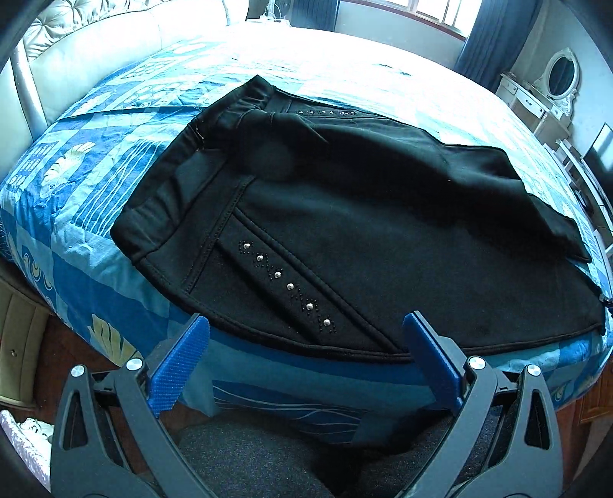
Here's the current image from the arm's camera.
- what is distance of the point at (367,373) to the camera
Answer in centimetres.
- About 15 centimetres.
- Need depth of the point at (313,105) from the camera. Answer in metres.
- About 0.33 metres.
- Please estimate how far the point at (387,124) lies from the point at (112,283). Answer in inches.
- About 16 inches.
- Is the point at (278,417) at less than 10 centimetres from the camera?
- No.
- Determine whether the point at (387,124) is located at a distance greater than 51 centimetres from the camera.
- No.
